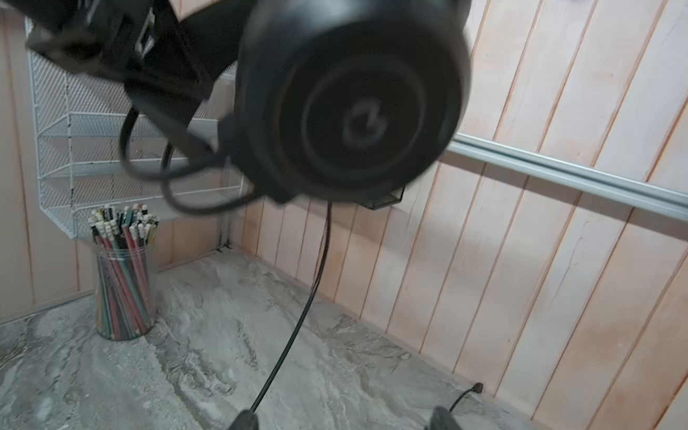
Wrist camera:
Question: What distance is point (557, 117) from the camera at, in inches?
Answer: About 21 in.

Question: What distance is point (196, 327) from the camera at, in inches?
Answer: About 24 in.

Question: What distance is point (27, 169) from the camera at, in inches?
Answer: About 22 in.

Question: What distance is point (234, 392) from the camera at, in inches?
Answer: About 20 in.

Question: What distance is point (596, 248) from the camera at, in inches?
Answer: About 21 in.

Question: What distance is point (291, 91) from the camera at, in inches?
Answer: About 5 in.

